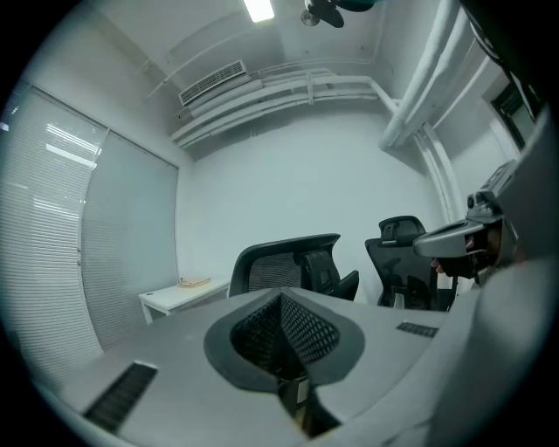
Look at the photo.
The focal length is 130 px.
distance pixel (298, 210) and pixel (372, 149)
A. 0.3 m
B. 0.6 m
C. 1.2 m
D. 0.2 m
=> C.
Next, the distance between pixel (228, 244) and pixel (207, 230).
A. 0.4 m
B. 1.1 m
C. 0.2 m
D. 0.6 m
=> A.
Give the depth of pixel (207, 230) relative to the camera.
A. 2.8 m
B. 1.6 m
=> B.
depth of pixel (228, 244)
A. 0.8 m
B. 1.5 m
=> B.
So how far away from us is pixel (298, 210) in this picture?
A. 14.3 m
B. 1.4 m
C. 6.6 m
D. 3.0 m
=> B.
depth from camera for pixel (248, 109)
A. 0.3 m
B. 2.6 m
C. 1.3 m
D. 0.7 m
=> C.
